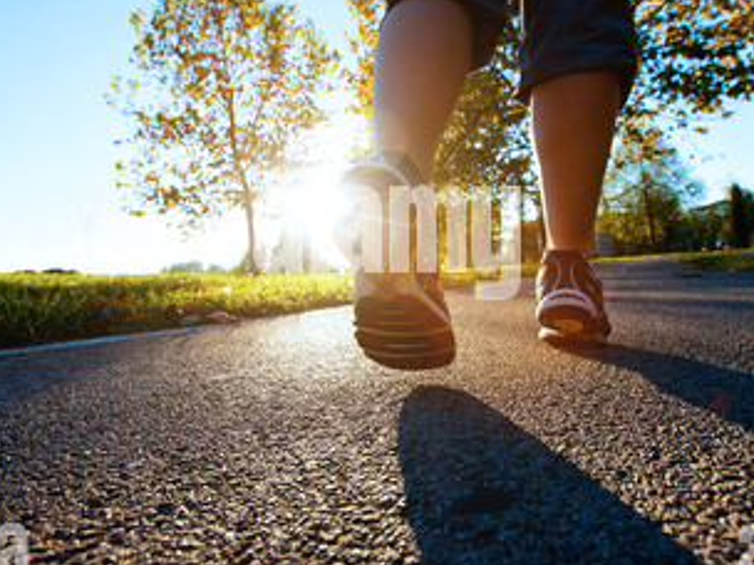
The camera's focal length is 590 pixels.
Prompt: Camera-to-running shoe @ (393, 288) range?
Response: 0.585 m.

Prompt: What's farther from the viewpoint: the spot at pixel (581, 30) or the spot at pixel (417, 335)?
Response: The spot at pixel (581, 30).

Prompt: camera to the spot at pixel (601, 55) distance pls
Response: 0.688 m.

Prompt: How far is the running shoe @ (393, 288) located from the spot at pixel (420, 1)?
Response: 0.353 m.

